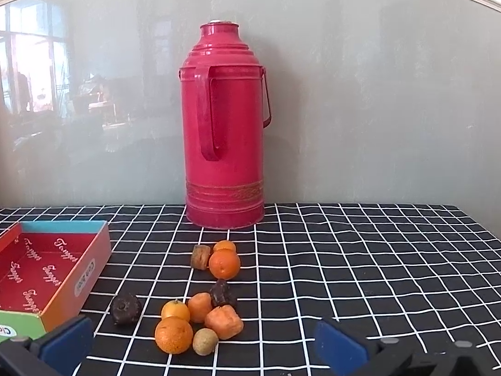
[request] Give me the depth of the small round orange fruit at (174, 333). Tell me briefly.
[reply] The depth of the small round orange fruit at (174, 333) is 0.325 m.
[request] Give me the depth of the tall pink thermos flask. Tell me briefly.
[reply] The depth of the tall pink thermos flask is 0.496 m.
[request] is the small round orange fruit at (174, 333) thinner than 0.05 m across
Answer yes or no.
[reply] Yes.
